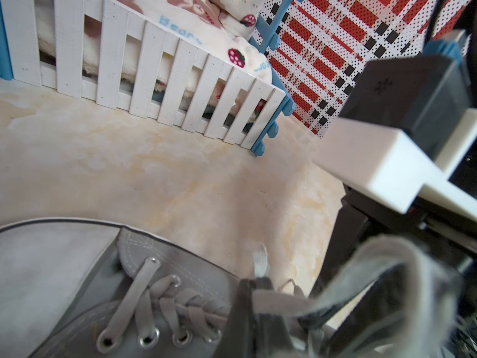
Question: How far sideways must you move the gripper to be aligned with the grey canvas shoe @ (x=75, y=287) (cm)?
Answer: Roughly 9 cm to the left.

